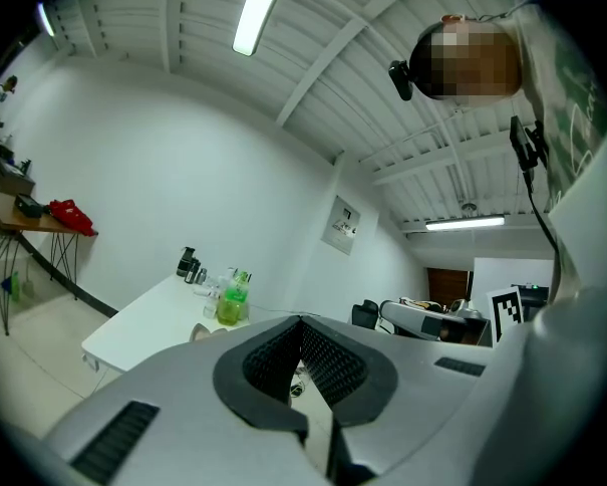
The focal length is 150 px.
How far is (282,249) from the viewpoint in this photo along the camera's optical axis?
161.4cm

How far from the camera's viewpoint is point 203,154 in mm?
1189

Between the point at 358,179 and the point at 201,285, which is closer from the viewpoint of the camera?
the point at 201,285

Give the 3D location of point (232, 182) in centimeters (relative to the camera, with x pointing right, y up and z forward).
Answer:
(-69.8, 60.0, 134.9)

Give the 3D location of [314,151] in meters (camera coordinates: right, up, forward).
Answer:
(0.153, 1.224, 1.841)

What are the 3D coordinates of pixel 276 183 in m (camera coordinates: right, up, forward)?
(-0.293, 0.654, 1.577)

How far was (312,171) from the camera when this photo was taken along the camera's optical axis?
5.945ft

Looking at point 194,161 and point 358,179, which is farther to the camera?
point 358,179

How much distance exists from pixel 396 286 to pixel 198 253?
3546 millimetres

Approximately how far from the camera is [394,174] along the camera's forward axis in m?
1.780

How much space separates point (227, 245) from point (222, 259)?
142 millimetres

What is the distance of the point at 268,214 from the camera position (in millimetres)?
1537

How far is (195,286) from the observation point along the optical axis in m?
0.974

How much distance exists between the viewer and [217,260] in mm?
1295

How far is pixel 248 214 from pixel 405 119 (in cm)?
192.0

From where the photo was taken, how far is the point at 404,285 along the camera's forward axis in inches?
123.88

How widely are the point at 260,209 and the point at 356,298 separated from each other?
1.902m

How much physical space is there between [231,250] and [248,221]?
330 millimetres

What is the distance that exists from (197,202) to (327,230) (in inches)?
52.98

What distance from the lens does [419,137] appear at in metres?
1.245

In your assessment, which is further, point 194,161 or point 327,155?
point 327,155

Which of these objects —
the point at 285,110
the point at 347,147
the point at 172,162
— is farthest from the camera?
the point at 347,147

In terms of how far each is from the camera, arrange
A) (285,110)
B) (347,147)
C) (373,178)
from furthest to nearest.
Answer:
(373,178)
(347,147)
(285,110)
